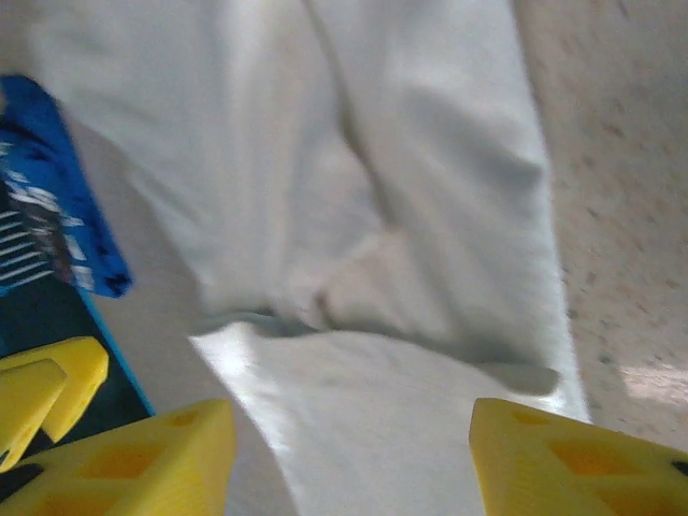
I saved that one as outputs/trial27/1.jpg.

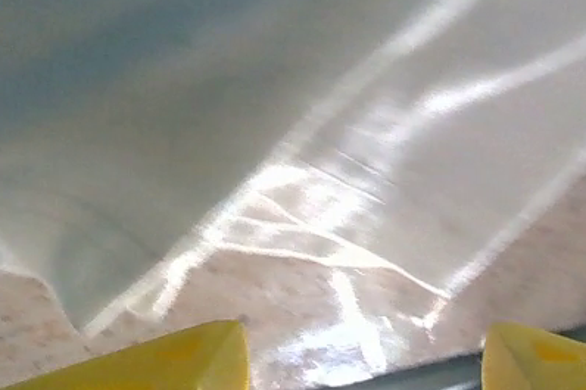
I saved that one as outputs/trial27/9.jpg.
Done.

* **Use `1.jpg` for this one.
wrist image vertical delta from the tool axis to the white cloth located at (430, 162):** up: 4.0 cm
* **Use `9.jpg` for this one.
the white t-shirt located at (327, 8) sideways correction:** left: 0.8 cm
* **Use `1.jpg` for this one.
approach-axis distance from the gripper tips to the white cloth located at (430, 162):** 7.4 cm
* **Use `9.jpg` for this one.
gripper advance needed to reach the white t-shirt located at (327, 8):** 4.2 cm
